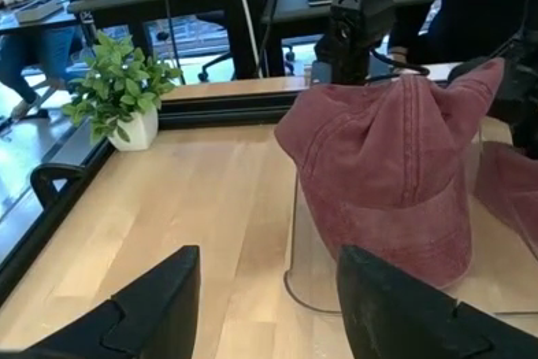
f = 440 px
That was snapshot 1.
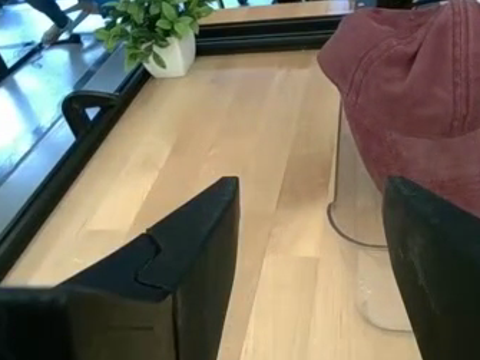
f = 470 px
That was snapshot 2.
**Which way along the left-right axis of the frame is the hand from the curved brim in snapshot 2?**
left

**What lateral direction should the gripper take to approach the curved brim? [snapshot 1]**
right

